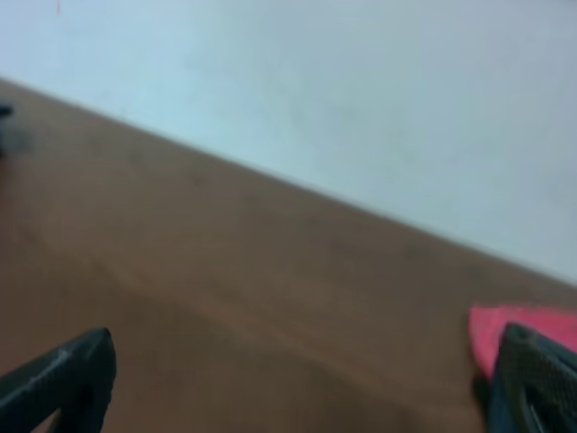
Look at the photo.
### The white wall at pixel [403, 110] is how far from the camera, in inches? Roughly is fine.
21 inches

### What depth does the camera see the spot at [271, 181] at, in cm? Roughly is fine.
63 centimetres

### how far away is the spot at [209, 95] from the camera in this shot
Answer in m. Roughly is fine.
0.63 metres

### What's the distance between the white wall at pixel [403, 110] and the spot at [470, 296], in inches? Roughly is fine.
10 inches

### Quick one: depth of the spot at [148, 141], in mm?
662 millimetres

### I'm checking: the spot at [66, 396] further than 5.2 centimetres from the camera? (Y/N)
Y

